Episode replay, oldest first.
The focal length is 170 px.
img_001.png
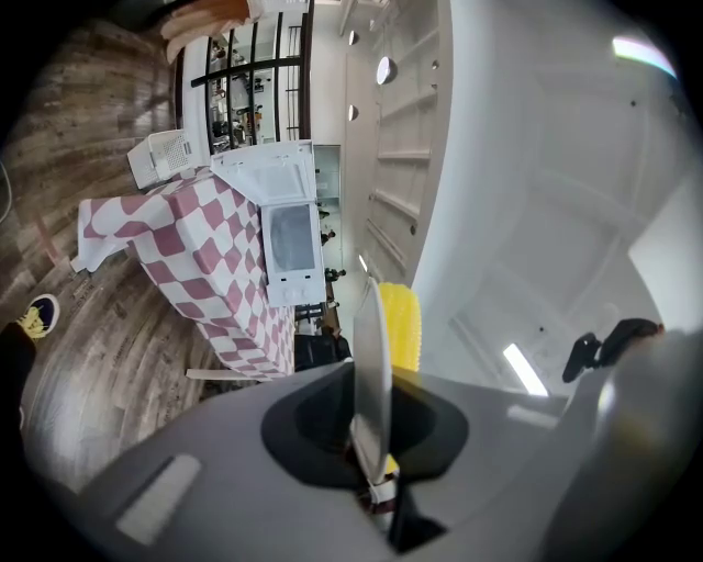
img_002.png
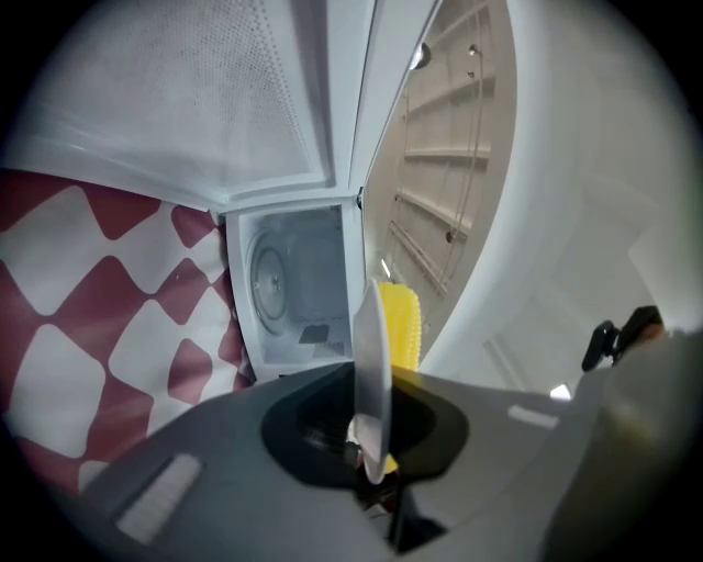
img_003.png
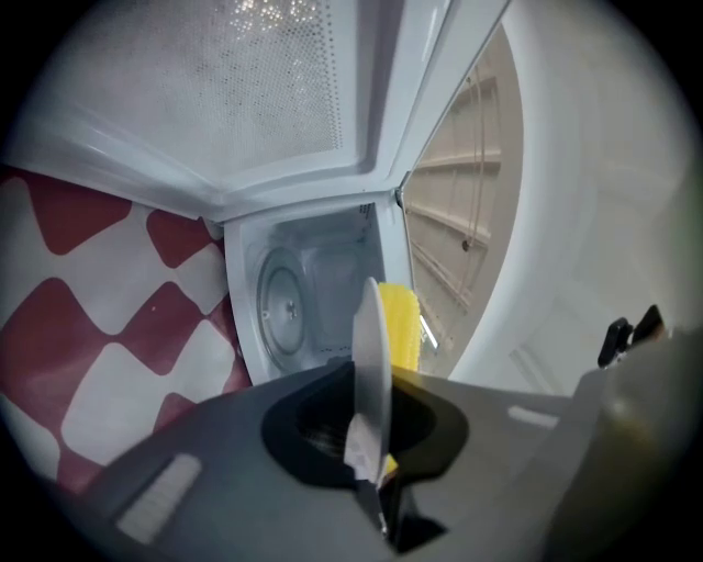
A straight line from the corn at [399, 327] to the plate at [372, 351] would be 4 centimeters long.
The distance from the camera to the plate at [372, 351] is 9 centimeters.
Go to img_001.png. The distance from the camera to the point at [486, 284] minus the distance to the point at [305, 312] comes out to 41 centimeters.
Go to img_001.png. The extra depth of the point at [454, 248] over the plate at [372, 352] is 180 centimeters.
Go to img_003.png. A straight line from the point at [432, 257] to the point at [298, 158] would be 471 centimeters long.
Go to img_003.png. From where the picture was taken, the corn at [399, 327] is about 12 centimeters away.
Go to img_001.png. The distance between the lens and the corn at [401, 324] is 12 centimeters.
